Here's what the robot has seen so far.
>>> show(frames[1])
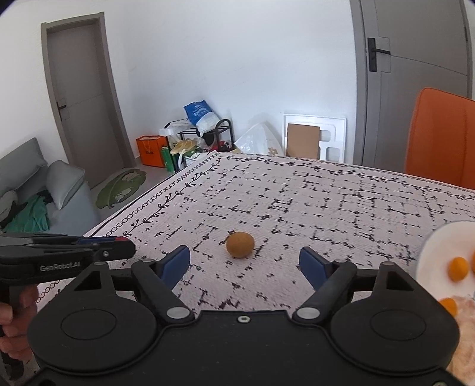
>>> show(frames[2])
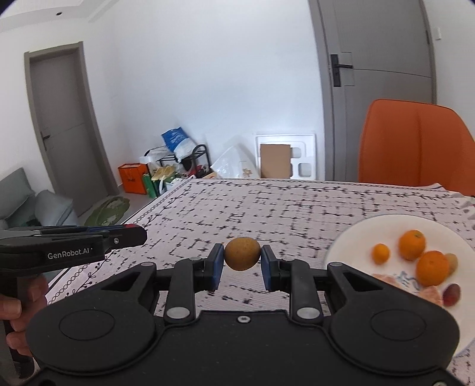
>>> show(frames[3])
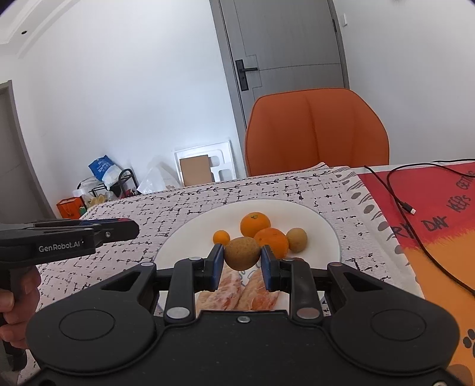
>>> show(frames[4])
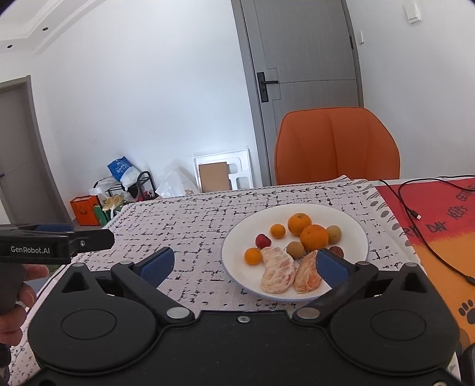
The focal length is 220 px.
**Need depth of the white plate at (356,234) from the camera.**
Around 28.5 cm.

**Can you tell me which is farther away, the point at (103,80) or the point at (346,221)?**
The point at (103,80).

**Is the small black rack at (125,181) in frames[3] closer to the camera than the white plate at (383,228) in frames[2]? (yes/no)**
No.

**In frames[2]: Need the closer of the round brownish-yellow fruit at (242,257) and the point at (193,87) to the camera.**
The round brownish-yellow fruit at (242,257).

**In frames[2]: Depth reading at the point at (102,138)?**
Around 220.7 cm.

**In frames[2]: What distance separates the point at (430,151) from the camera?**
Around 51.0 cm.

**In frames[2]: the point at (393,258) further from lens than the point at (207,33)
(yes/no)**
No.

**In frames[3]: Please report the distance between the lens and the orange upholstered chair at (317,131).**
Around 68.5 cm.

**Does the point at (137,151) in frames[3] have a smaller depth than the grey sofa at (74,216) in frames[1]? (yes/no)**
No.

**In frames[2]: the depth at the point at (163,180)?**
Around 178.9 cm.

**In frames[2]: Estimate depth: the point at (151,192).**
Around 219.7 cm.

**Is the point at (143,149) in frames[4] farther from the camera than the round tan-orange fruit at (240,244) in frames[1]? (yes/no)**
Yes.

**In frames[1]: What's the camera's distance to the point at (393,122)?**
Around 117.3 cm.

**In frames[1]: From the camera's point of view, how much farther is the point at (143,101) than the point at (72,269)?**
Around 202.5 cm.

